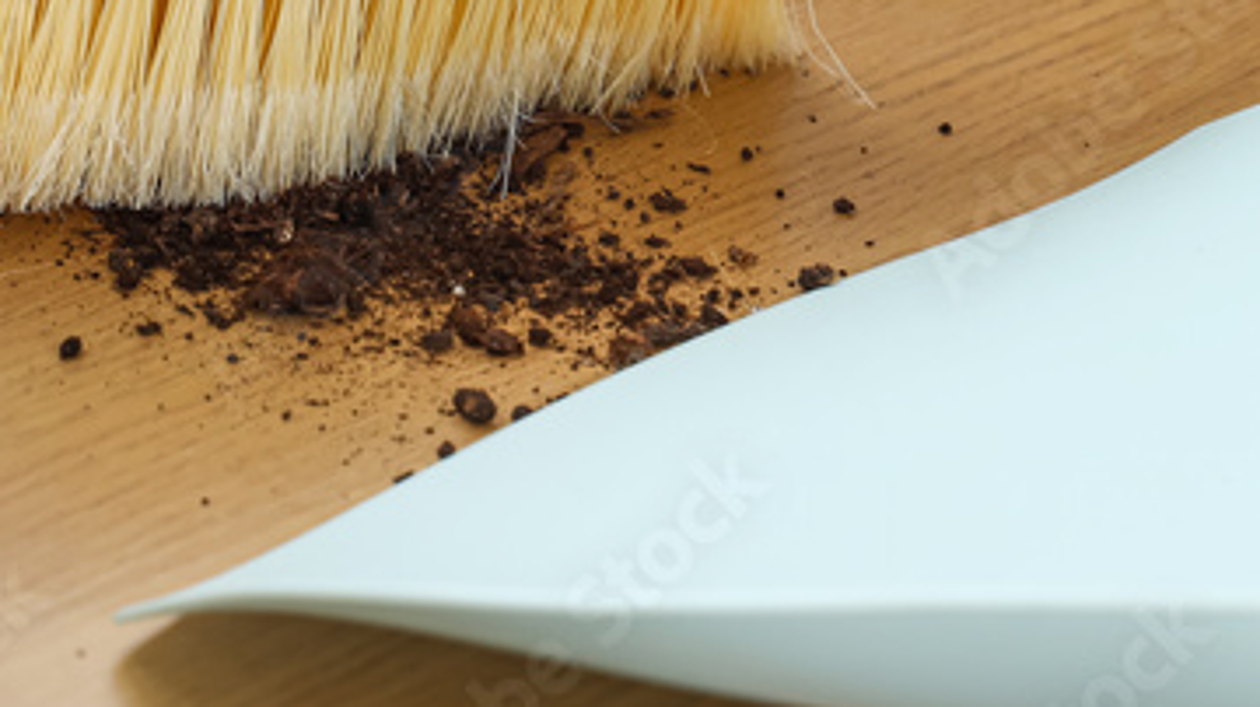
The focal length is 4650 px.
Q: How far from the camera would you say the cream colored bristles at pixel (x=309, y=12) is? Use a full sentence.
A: In camera coordinates, the cream colored bristles at pixel (x=309, y=12) have a depth of 72 centimetres.
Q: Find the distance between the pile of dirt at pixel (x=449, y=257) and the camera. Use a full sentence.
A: Judging by eye, the pile of dirt at pixel (x=449, y=257) is 72 centimetres from the camera.
